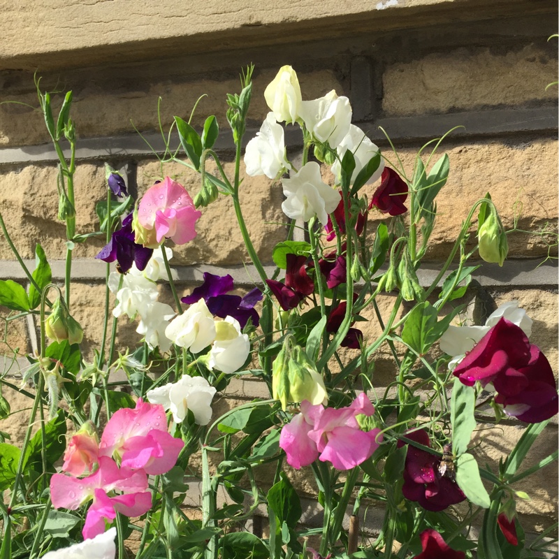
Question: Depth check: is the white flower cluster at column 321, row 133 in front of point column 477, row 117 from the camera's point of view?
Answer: Yes

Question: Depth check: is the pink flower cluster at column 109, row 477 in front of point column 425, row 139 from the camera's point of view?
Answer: Yes

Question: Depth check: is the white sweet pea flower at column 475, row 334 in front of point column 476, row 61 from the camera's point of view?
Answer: Yes

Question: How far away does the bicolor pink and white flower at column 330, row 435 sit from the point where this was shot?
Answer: Around 56.1 centimetres

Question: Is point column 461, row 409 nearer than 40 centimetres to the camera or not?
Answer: No

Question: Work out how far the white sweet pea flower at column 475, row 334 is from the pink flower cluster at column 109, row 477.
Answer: Around 24.3 centimetres

